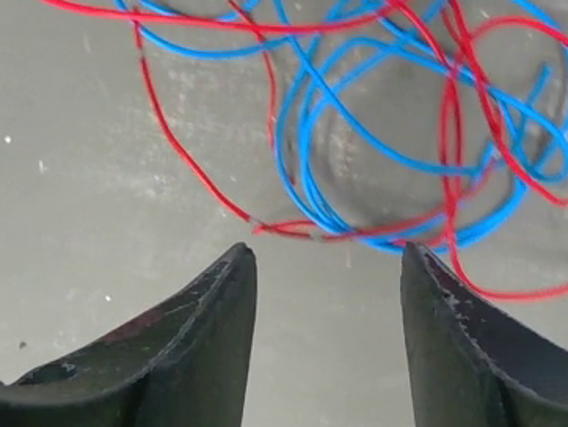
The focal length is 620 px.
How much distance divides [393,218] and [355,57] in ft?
0.185

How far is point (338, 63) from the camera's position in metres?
0.194

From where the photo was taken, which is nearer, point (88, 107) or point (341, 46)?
point (341, 46)

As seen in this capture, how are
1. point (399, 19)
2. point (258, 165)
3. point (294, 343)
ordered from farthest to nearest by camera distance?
point (294, 343), point (258, 165), point (399, 19)

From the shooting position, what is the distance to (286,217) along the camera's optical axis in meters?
0.222

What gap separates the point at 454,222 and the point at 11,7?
0.565 ft

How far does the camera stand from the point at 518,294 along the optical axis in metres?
0.206

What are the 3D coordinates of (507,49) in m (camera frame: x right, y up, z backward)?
(0.067, 0.049, -0.177)

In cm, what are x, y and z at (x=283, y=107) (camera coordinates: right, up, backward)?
(0.0, 3.6, -20.6)

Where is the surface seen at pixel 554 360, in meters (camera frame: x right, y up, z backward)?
(0.036, -0.019, -0.079)

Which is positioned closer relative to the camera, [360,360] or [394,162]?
[394,162]

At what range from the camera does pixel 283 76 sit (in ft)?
0.662

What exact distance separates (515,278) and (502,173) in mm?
38

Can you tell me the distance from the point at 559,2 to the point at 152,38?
0.131 metres

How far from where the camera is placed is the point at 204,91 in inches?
8.36

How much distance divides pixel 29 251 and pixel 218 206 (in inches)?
3.51

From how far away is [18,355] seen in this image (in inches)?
11.33

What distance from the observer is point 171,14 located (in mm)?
205

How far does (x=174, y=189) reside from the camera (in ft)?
0.757

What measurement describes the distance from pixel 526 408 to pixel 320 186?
16.1 cm

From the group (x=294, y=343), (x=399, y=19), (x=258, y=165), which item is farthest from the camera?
(x=294, y=343)

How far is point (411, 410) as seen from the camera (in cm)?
23.8
